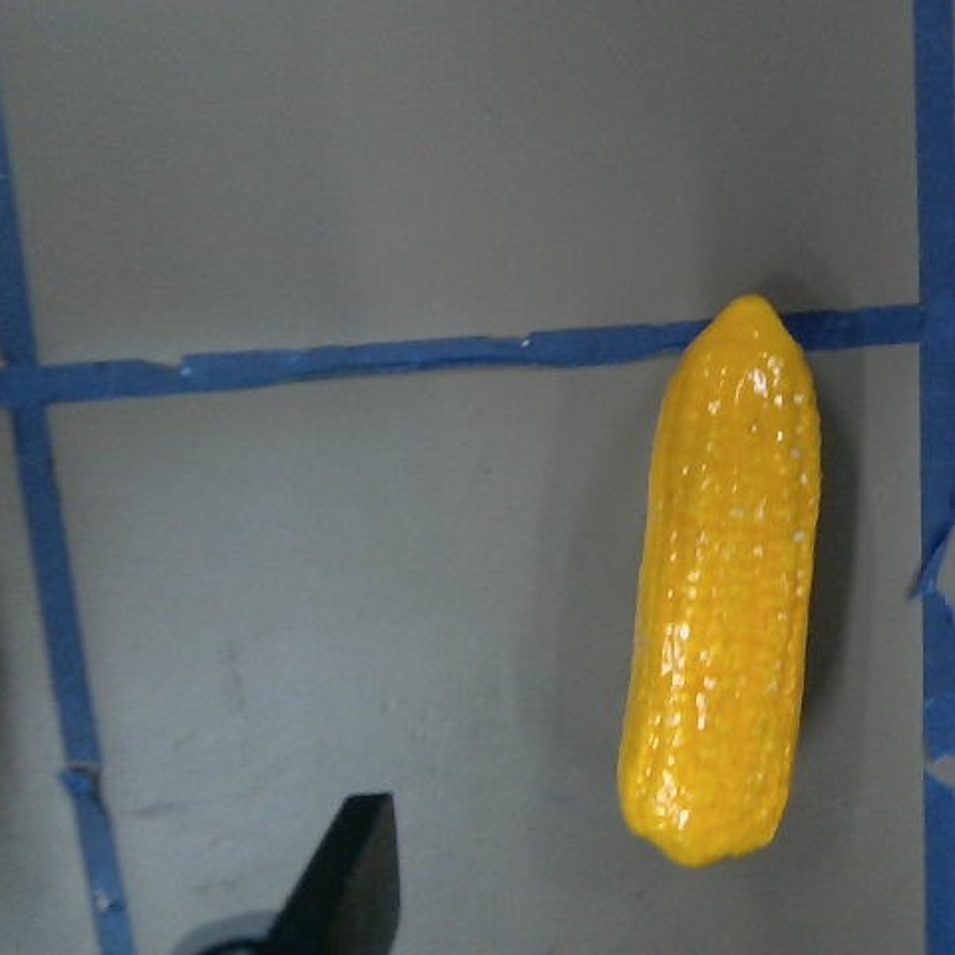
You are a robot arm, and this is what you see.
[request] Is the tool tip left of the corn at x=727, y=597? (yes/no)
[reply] Yes
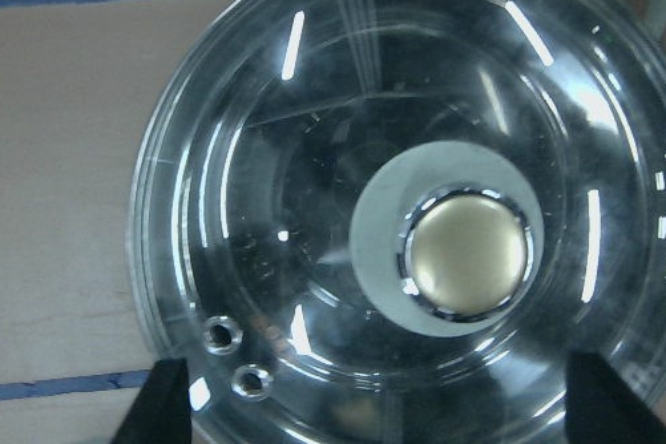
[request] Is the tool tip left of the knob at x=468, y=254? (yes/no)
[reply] Yes
